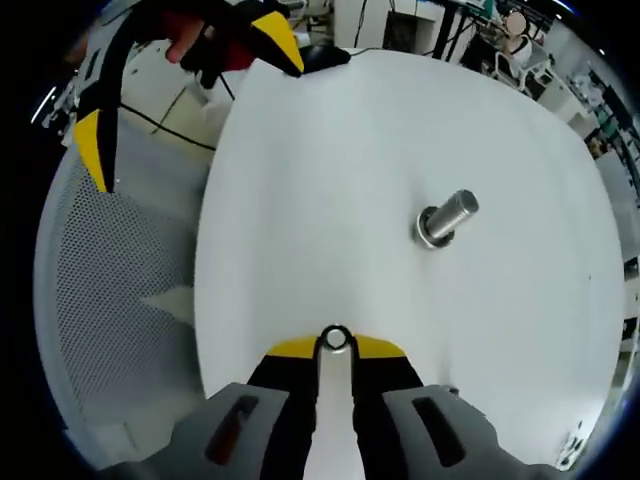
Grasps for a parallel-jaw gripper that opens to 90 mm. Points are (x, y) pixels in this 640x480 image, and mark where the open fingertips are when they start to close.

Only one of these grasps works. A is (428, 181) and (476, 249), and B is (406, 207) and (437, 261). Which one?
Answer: A

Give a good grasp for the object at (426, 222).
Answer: [[428, 198], [461, 243]]

